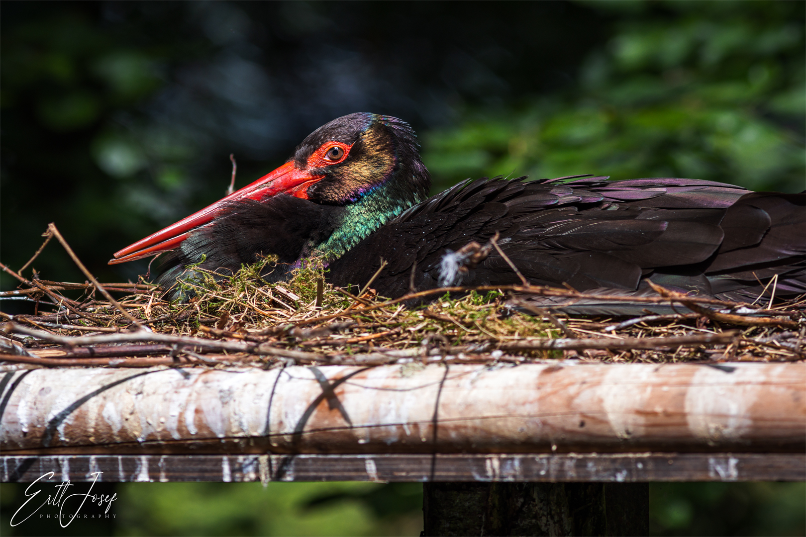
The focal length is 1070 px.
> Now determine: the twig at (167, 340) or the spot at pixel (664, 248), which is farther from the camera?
The spot at pixel (664, 248)
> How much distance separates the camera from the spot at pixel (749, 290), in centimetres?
102.6 centimetres
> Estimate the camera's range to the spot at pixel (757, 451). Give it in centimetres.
82.5 centimetres
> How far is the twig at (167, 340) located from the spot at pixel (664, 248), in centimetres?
48.3 centimetres
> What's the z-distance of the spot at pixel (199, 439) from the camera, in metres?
0.893 metres
